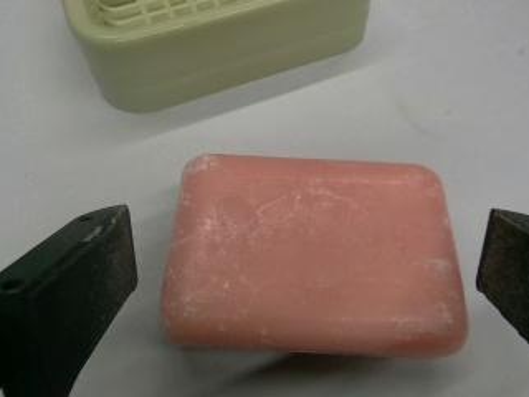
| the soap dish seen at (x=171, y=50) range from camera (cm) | 12.6 |
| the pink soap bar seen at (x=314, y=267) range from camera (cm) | 8.9 |
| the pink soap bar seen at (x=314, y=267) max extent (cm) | 7.4 |
